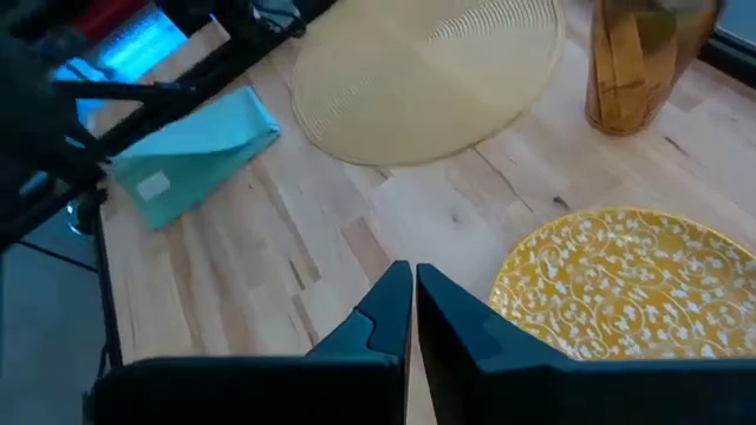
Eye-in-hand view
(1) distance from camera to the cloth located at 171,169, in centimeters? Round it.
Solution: About 57 cm.
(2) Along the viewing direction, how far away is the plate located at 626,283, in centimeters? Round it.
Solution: That's 32 cm.
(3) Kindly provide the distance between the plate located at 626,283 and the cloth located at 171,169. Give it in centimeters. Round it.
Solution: 59 cm
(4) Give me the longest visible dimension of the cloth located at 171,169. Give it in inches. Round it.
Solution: I'd guess 10 in.
